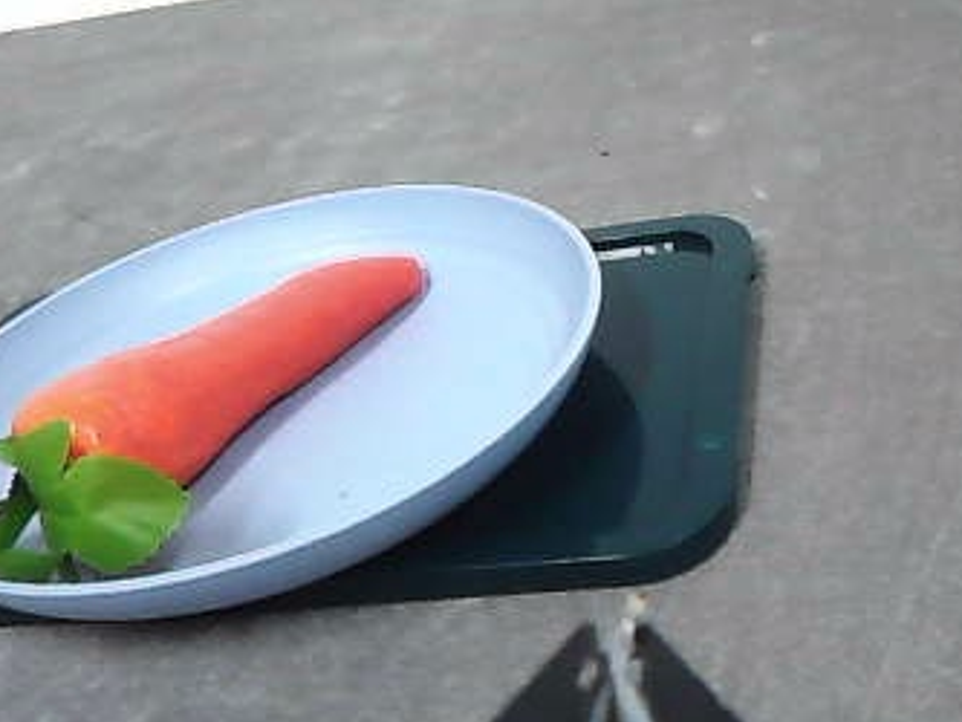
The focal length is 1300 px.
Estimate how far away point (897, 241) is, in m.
0.405
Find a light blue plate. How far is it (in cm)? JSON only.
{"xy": [400, 431], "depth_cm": 35.9}
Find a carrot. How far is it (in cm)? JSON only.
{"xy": [169, 402], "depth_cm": 33.2}
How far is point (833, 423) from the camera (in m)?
0.337
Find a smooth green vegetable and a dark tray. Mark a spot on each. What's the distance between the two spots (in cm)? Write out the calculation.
Smooth green vegetable: pixel (105, 509), depth ≈ 29.6 cm
Dark tray: pixel (619, 498), depth ≈ 32.1 cm
Difference in the image plane ≈ 11.7 cm
Depth difference = 32.1 − 29.6 = 2.5 cm
Distance = √(difference in the image plane² + depth difference²) = √(11.7² + 2.5²) = 12.0 cm
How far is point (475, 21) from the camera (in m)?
0.661
